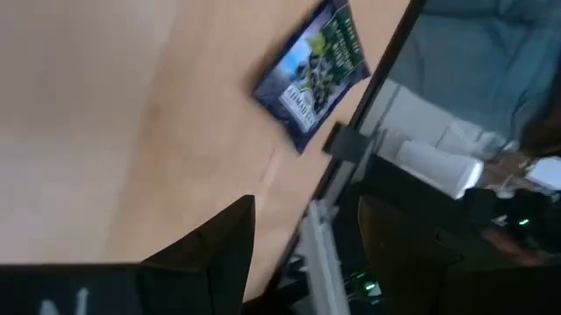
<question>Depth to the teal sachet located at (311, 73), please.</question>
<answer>The camera is 6.2 inches from the teal sachet located at (311, 73).</answer>
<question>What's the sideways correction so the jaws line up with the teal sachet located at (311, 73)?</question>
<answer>0.2 inches to the right.</answer>
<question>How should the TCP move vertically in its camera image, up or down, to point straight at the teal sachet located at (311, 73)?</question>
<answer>Needs to go up.</answer>
